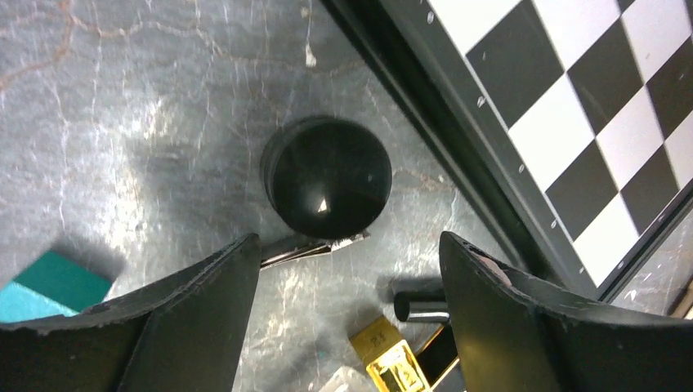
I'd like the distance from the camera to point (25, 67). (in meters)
about 0.113 m
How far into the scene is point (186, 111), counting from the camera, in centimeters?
about 13.2 cm
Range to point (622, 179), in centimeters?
about 16.9 cm
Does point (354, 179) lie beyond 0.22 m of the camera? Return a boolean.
false
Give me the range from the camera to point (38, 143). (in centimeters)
about 11.9 cm
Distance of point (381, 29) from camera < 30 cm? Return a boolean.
true
